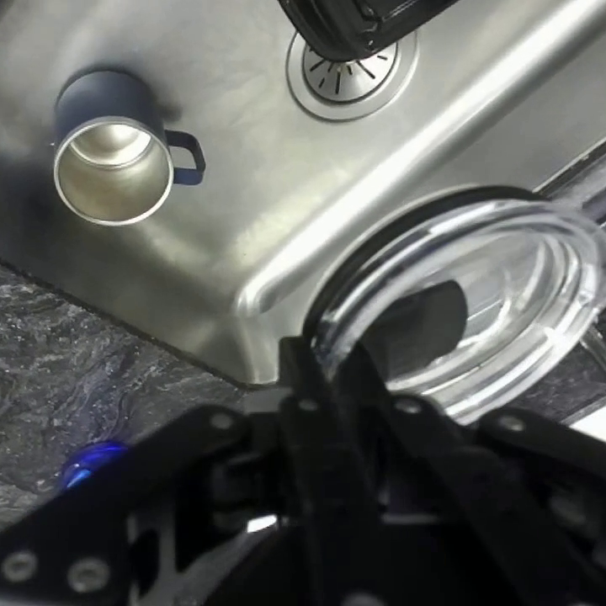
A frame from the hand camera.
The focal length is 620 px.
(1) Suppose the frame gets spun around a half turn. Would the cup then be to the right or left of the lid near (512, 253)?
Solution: right
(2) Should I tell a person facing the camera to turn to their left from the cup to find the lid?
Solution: yes
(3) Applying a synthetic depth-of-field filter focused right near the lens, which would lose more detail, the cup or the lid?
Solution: the cup
